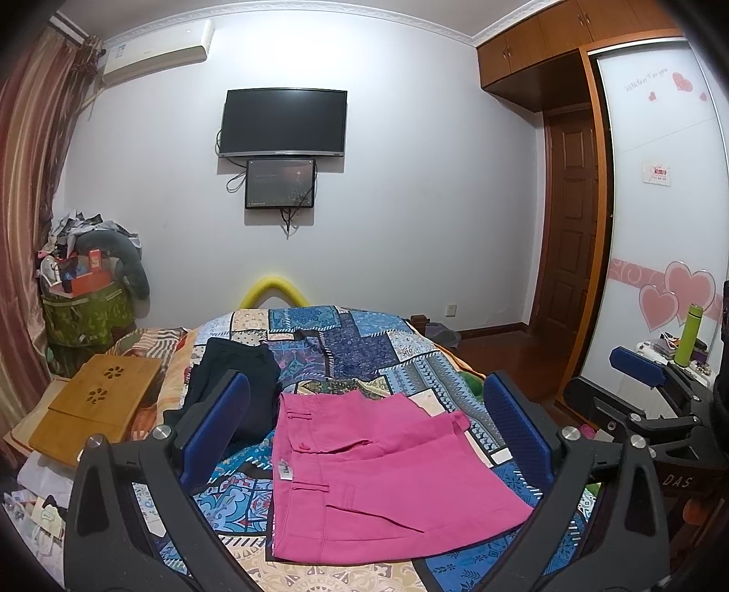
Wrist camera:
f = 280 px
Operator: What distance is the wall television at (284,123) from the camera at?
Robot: 134.3 cm
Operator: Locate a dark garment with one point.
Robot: (260,387)
